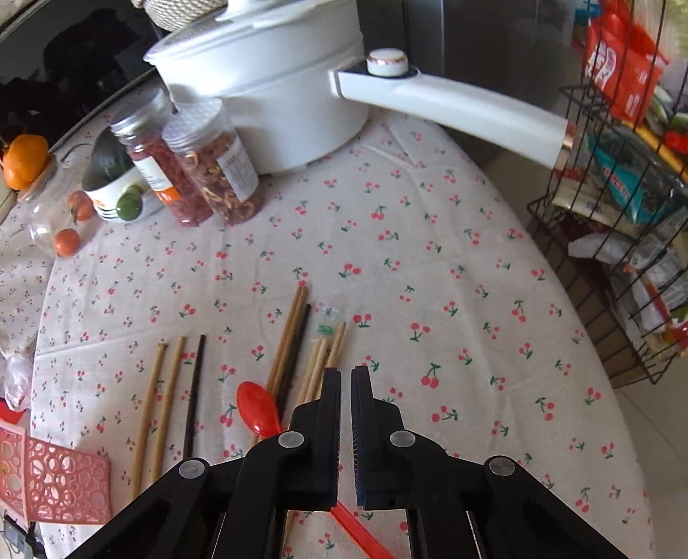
Judge whether point <135, 394> lies more than 17 cm away from the camera.
(1) No
(2) Yes
2
Camera distance of point <336, 38>?
(1) 22 cm
(2) 47 cm
(3) 97 cm
1
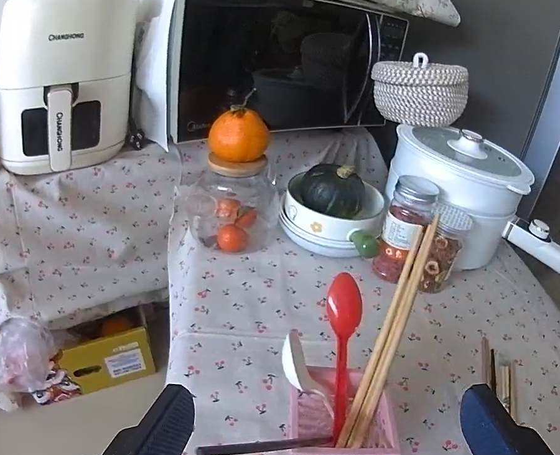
Judge whether point <181, 247> lies more than 100 cm away from the camera.
(1) Yes
(2) No
2
Camera distance of point <102, 428>?
(1) 41 cm
(2) 59 cm
2
